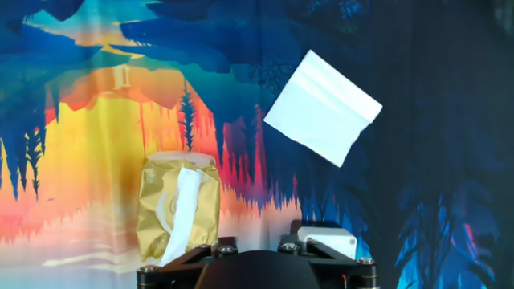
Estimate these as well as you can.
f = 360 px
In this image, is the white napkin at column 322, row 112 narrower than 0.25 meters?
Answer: Yes
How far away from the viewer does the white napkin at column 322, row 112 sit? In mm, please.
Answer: 516 millimeters
